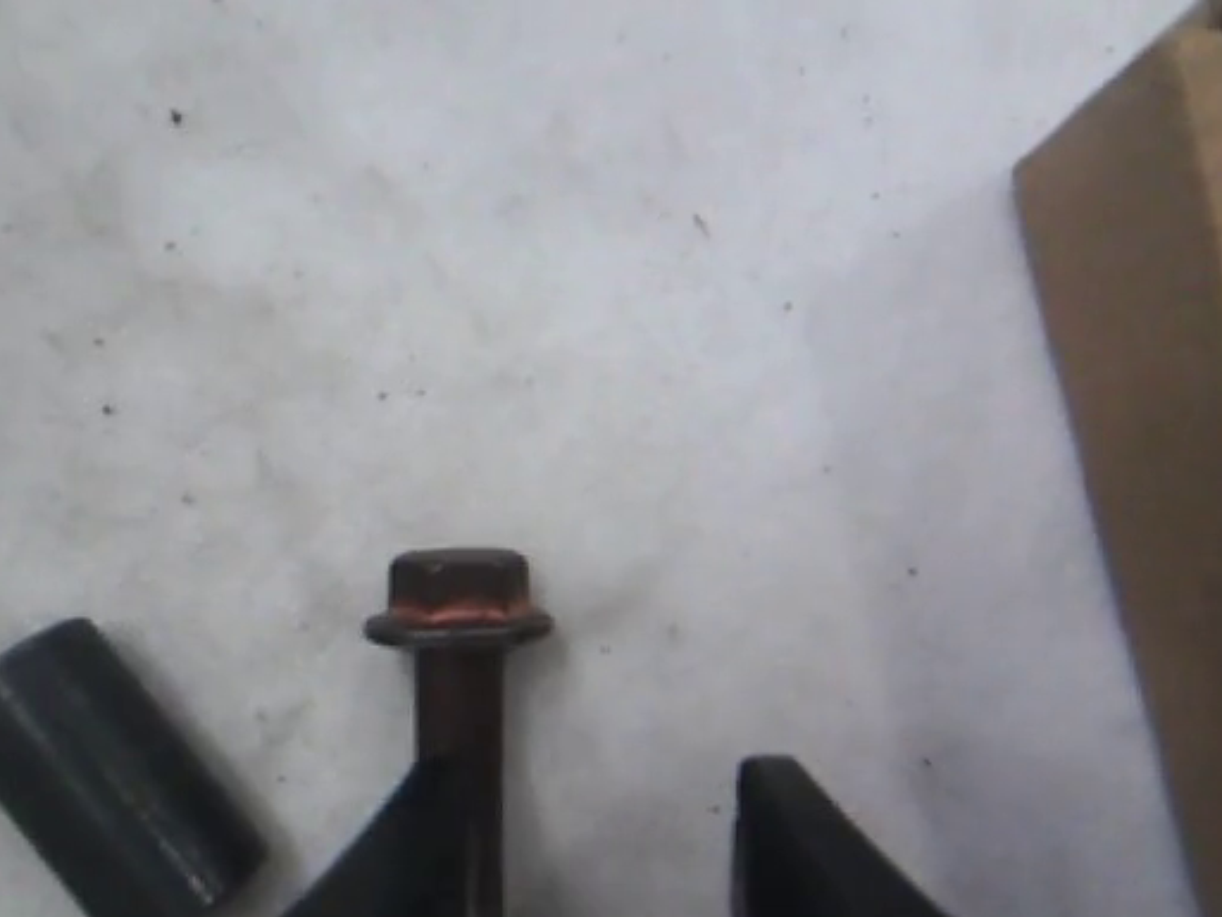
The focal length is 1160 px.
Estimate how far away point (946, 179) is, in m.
0.14
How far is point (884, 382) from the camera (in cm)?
14.0
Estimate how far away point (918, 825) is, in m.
0.14
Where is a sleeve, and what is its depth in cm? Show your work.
Pixel: (103, 787)
Edge pixels: (1, 652), (207, 915)
Apparent span = sqrt((207 - 1)^2 + (915 - 652)^2) = 334 px
True span: about 3.4 cm
Distance = focal length * true span / apparent span = 1160 * 3.4 / 334 = 11.8 cm
